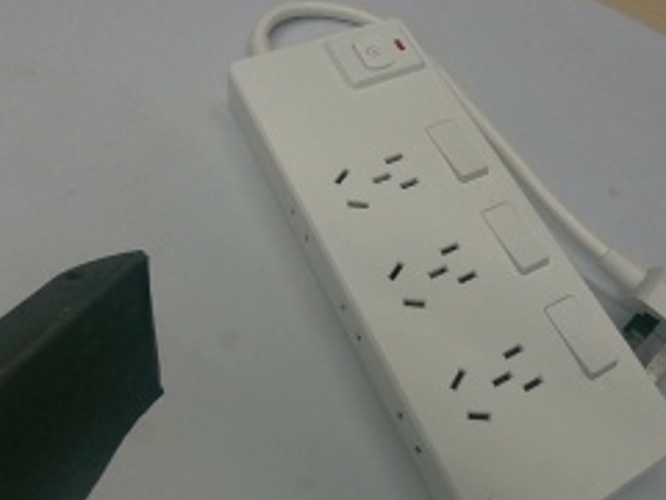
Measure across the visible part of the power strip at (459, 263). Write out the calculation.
Physical size ~ 8.9 cm
Endpoints: (345, 329), (540, 218)
Size in pixels = sqrt((540 - 345)**2 + (329 - 218)**2) = 224 px
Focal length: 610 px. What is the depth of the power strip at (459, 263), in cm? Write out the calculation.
Depth = focal length * physical size / size in pixels = 610 * 8.9 / 224 = 24.2 cm
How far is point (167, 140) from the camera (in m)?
0.257
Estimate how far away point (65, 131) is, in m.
0.251
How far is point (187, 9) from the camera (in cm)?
29.3
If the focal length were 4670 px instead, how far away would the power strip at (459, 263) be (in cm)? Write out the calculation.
Depth = focal length * physical size / size in pixels = 4670 * 8.9 / 224 = 185.5 cm
